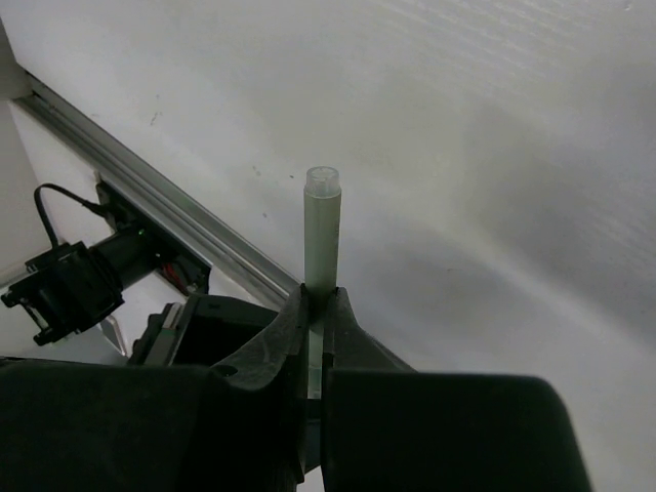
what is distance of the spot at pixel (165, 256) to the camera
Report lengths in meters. 0.484
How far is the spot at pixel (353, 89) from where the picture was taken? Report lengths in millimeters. 227
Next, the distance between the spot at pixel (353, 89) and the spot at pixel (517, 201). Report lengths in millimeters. 108
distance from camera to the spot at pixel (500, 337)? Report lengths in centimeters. 25.6
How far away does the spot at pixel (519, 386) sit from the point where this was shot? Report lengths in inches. 1.3
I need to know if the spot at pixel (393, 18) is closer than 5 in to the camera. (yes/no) no
